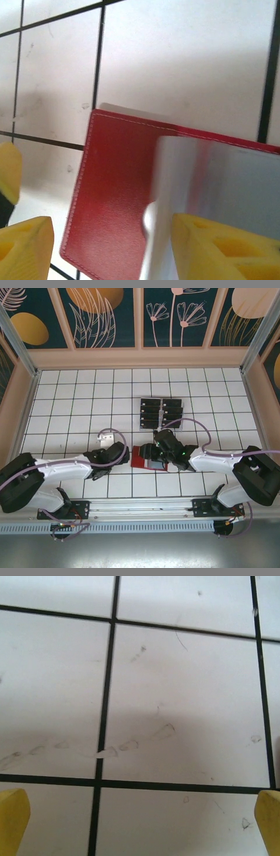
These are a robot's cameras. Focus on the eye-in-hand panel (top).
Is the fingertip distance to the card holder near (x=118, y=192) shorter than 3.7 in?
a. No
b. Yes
b.

